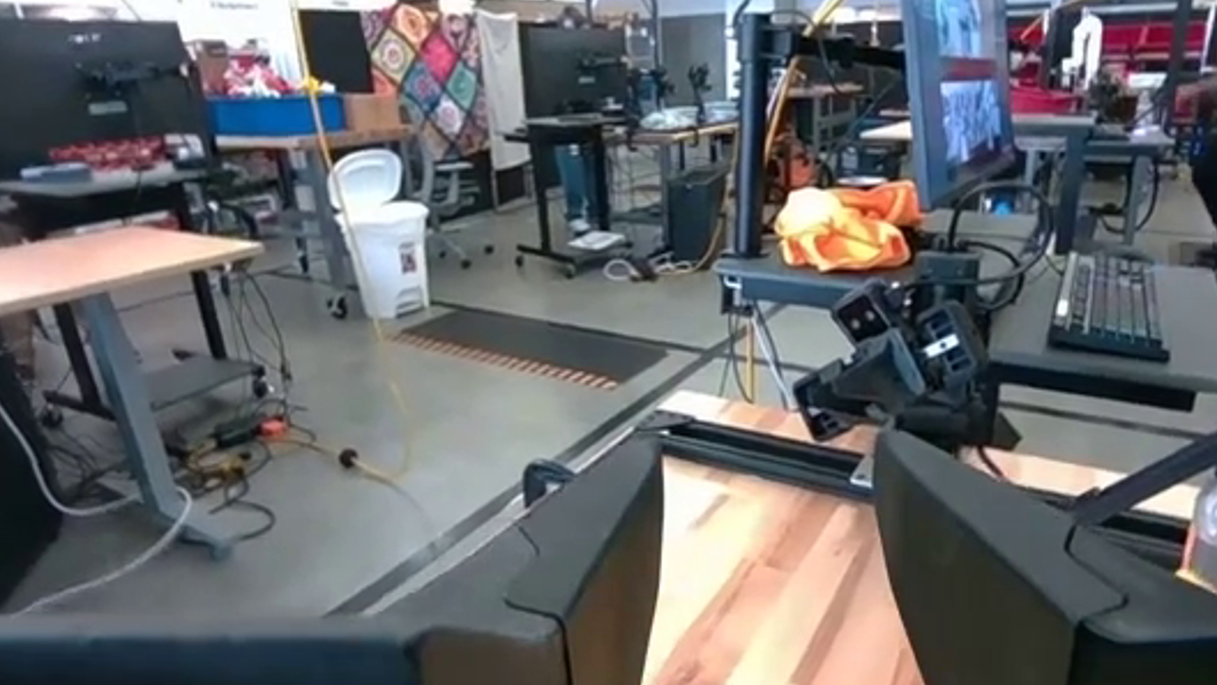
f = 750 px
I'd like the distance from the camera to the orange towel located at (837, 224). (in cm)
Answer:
approximately 121.5 cm
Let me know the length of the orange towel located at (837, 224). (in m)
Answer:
approximately 0.239 m
